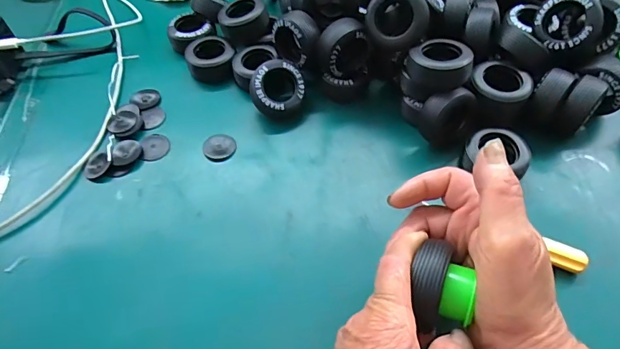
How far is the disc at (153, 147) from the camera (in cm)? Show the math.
Edges: (140, 145), (170, 145)
Actual span ≈ 2.6 cm
Apparent span = 170 - 140 = 30 px
Focal length ≈ 420 px
Distance from the camera = focal length × actual span / apparent span = 420 × 2.6 / 30 = 36.4 cm
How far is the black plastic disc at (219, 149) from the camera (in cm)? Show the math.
Edges: (202, 148), (236, 148)
Actual span ≈ 3.0 cm
Apparent span = 236 - 202 = 34 px
Distance from the camera = focal length × actual span / apparent span = 420 × 3.0 / 34 = 37.1 cm
